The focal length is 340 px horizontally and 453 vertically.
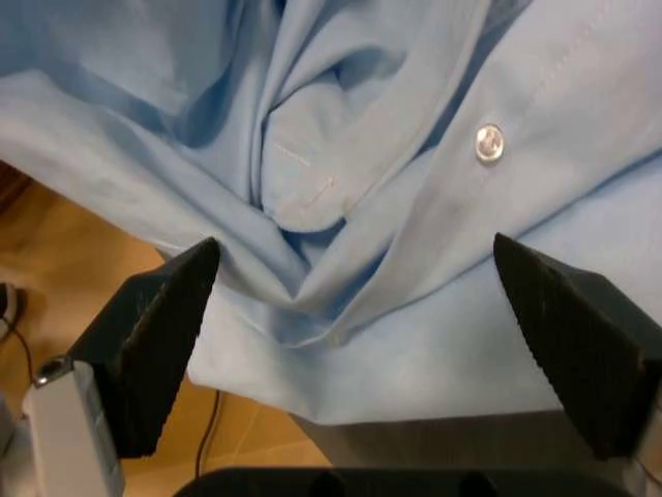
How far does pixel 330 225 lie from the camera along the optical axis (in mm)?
151

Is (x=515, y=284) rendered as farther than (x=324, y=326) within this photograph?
No

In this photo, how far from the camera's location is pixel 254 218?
0.153 meters

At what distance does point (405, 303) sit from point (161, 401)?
0.094 metres

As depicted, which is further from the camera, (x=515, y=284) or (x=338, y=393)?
(x=338, y=393)

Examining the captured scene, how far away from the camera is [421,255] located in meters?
0.136

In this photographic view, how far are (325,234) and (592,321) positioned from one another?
4.01 inches

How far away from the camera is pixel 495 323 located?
0.128 m

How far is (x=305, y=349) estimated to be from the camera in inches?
6.18

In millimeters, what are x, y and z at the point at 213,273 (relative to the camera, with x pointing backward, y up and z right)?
(-120, -6, -41)

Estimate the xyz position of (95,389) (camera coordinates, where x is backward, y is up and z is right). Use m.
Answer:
(-0.070, -0.022, -0.048)

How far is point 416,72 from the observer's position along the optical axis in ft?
0.486

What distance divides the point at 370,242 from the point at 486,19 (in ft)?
0.263

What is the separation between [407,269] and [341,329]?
34mm

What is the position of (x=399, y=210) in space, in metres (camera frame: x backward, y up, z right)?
(-0.137, 0.012, 0.029)

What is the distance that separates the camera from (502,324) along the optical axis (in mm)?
127

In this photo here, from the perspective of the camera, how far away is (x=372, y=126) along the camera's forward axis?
15.3 centimetres

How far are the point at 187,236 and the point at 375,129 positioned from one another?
8.8cm

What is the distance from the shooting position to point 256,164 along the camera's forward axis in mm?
168

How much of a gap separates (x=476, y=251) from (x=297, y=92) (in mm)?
99
